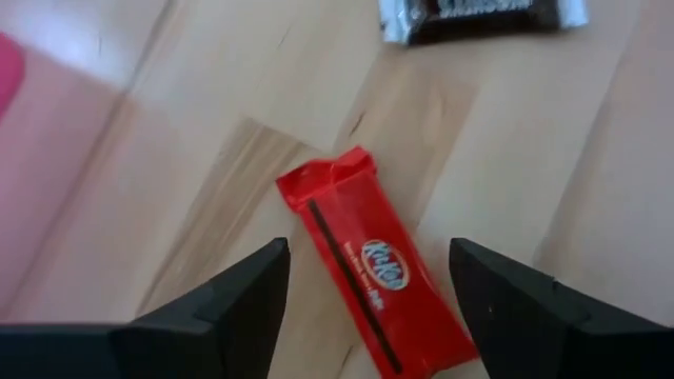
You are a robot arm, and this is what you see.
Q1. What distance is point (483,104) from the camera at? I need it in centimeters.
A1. 13.4 cm

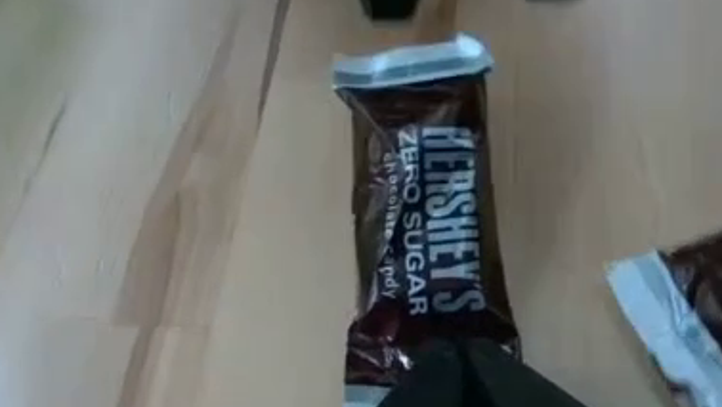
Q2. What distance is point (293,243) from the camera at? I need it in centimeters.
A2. 12.9 cm

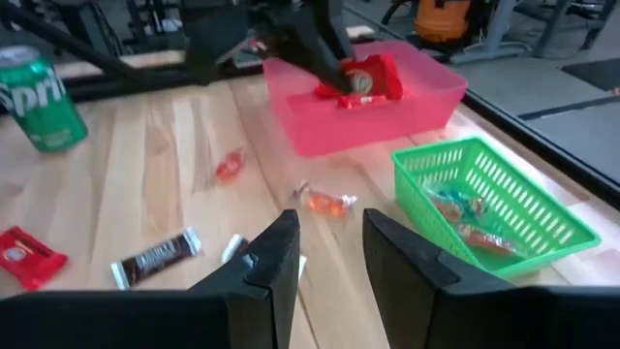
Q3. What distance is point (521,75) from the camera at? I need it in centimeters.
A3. 252.5 cm

